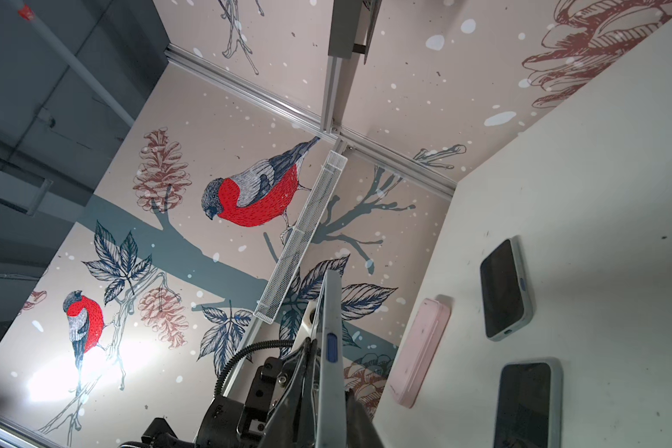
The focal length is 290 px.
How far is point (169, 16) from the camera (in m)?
0.780
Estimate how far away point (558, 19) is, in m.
0.422
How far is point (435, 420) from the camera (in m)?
0.471
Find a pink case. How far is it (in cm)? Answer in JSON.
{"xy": [411, 365], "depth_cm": 57.1}
